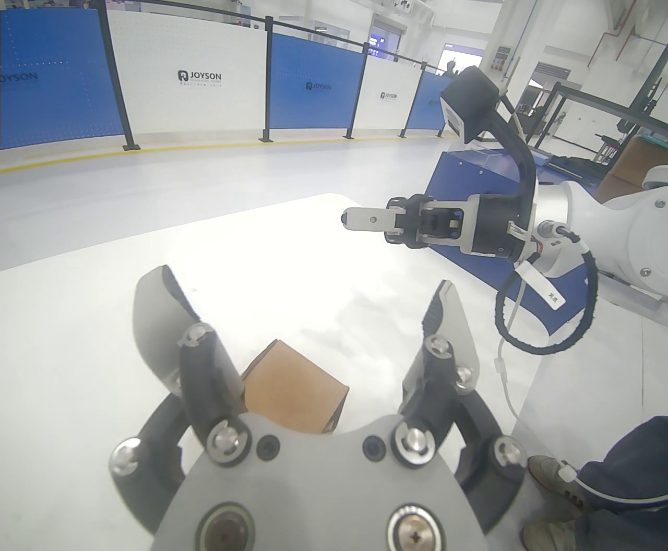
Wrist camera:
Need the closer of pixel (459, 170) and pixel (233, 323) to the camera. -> pixel (233, 323)
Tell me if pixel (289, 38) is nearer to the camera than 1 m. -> no
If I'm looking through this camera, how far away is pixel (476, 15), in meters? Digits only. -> 4.215
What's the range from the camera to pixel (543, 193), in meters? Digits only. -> 0.187
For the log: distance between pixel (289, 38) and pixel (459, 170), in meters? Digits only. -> 3.056
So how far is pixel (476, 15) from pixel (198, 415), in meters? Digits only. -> 7.075
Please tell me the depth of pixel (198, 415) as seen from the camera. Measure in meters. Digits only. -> 0.068
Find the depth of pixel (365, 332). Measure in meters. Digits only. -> 0.367
